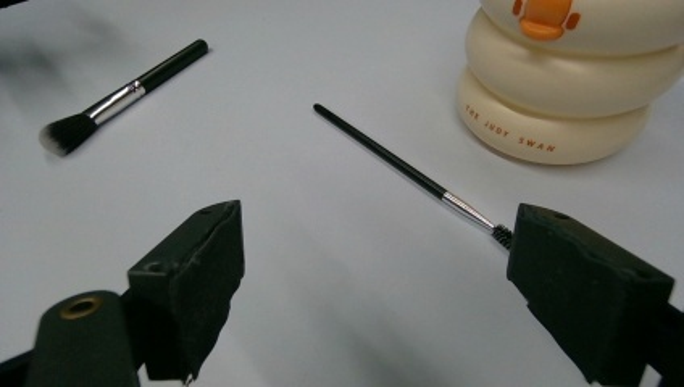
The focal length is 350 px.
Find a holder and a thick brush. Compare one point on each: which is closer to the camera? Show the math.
Holder: at (557, 89), depth ≈ 15.6 cm
Thick brush: at (121, 99), depth ≈ 27.1 cm
Comparison: 15.6 < 27.1
Closer: holder
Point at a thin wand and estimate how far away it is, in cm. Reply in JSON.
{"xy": [404, 168], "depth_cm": 20.1}
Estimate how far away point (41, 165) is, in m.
0.24
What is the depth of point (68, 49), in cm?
35.5
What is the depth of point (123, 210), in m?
0.21
